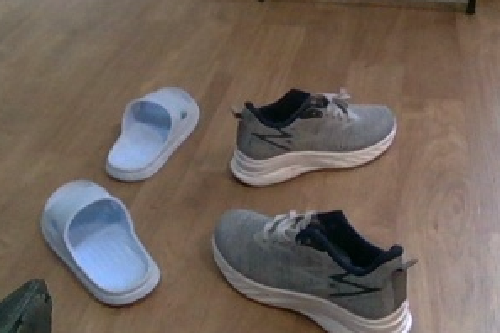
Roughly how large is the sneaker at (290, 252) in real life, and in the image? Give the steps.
Physical size: about 25.1 cm
Endpoints: (221, 220), (409, 308)
Apparent size = sqrt((409 - 221)^2 + (308 - 220)^2) = 208 px
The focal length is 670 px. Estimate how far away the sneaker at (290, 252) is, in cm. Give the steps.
Distance from the camera = focal length * physical size / apparent size = 670 * 25.1 / 208 = 80.9 cm
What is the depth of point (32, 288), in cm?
9.6
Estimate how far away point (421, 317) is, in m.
0.773
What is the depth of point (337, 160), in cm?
102.1
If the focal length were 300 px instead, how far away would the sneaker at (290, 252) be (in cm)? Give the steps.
Distance from the camera = focal length * physical size / apparent size = 300 * 25.1 / 208 = 36.2 cm
